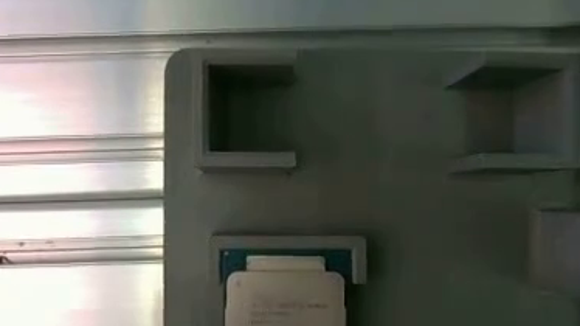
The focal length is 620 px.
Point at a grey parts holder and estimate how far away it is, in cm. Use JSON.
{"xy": [521, 98], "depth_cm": 22.8}
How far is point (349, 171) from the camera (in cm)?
23.5
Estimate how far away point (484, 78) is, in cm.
21.7
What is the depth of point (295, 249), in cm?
22.3
